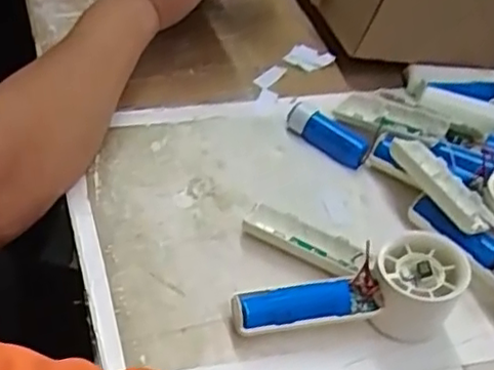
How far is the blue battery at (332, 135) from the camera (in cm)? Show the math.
Edge pixels: (289, 111), (364, 158)
True size ≈ 7.6 cm
Size in pixels = √((364 - 289)² + (158 - 111)²) = 89 px
Focal length ≈ 670 px
Depth = focal length · true size / size in pixels = 670 · 7.6 / 89 = 57.2 cm
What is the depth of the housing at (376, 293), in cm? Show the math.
Edge pixels: (236, 332), (469, 261)
True size ≈ 16.3 cm
Size in pixels = √((469 - 236)² + (332 - 261)²) = 244 px
Depth = focal length · true size / size in pixels = 670 · 16.3 / 244 = 44.8 cm
